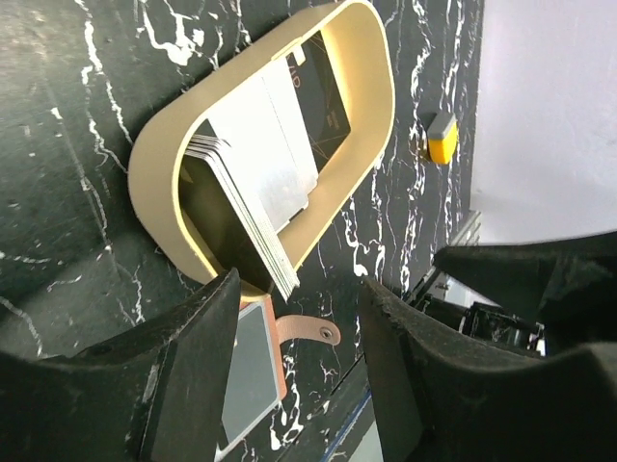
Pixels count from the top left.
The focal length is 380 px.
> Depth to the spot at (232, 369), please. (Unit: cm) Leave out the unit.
23
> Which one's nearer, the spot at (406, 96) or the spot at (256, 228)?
spot at (256, 228)
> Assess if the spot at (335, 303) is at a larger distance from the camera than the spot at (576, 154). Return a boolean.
false
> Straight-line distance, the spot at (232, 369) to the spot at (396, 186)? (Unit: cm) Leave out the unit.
26
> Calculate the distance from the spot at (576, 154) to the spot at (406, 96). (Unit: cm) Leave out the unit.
38
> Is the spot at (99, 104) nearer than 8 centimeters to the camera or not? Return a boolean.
false
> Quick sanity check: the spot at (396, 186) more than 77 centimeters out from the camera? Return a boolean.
false
